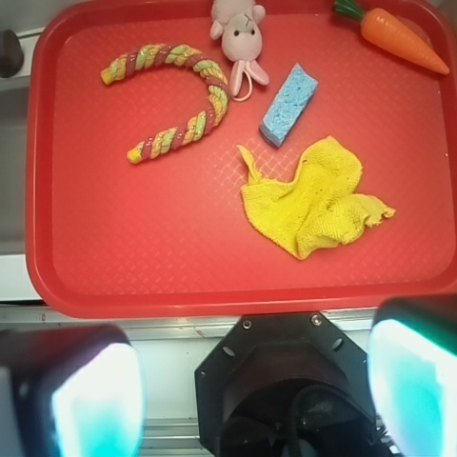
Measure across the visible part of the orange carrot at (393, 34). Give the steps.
True size ~ 2.8 cm
Edge pixels: (385, 50), (400, 21)
Size in the image = sqrt((400 - 385)**2 + (50 - 21)**2) = 33 px
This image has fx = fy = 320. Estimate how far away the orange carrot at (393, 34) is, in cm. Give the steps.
Distance = focal length * true size / size in the image = 320 * 2.8 / 33 = 27.2 cm
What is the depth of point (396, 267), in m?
0.289
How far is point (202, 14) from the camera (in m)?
0.296
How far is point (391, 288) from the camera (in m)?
0.283
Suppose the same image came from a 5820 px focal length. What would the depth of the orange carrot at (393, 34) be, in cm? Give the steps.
Distance = focal length * true size / size in the image = 5820 * 2.8 / 33 = 493.8 cm
